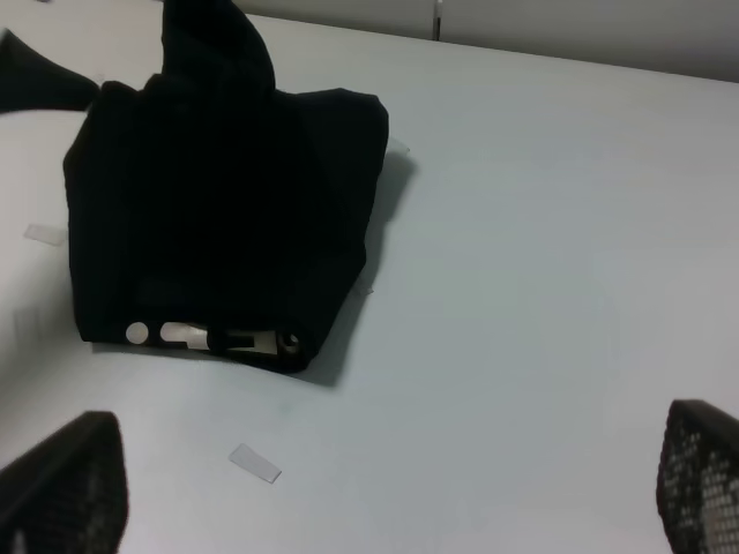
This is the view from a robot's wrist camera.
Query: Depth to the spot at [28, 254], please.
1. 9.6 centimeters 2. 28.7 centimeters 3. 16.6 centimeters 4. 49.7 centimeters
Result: 4. 49.7 centimeters
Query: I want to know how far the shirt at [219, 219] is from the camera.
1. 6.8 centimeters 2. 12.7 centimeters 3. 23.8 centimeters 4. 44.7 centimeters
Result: 4. 44.7 centimeters
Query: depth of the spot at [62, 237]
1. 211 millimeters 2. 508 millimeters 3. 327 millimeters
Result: 2. 508 millimeters
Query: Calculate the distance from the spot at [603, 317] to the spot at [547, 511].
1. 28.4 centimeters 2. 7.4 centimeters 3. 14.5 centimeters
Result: 3. 14.5 centimeters
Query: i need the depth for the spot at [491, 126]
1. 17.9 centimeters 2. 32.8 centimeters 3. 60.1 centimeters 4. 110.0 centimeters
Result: 3. 60.1 centimeters
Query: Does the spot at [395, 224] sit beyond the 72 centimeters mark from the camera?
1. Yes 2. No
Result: 2. No
